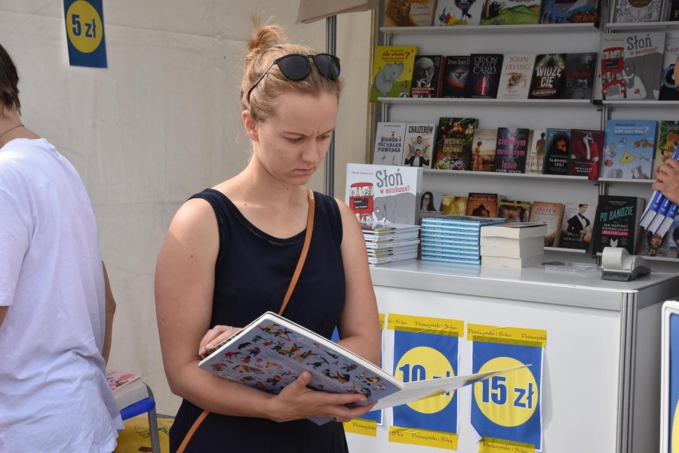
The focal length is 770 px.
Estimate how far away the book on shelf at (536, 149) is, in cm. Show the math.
Endpoints: (539, 130), (533, 173)
Real size ≈ 30.0 cm
Size in the image = √((539 − 533)² + (173 − 130)²) = 43 px
Distance from the camera = focal length × real size ÷ size in the image = 770 × 30.0 ÷ 43 = 537.2 cm
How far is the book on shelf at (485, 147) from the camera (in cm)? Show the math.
Endpoints: (485, 128), (482, 171)
Real size ≈ 30.0 cm
Size in the image = √((485 − 482)² + (171 − 128)²) = 43 px
Distance from the camera = focal length × real size ÷ size in the image = 770 × 30.0 ÷ 43 = 537.2 cm
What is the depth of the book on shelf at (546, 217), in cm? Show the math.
Endpoints: (546, 201), (546, 246)
Real size ≈ 30.4 cm
Size in the image = 246 − 201 = 45 px
Distance from the camera = focal length × real size ÷ size in the image = 770 × 30.4 ÷ 45 = 520.2 cm
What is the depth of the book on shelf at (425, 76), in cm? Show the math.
Endpoints: (426, 55), (426, 97)
Real size ≈ 30.6 cm
Size in the image = 97 − 55 = 42 px
Distance from the camera = focal length × real size ÷ size in the image = 770 × 30.6 ÷ 42 = 561.0 cm
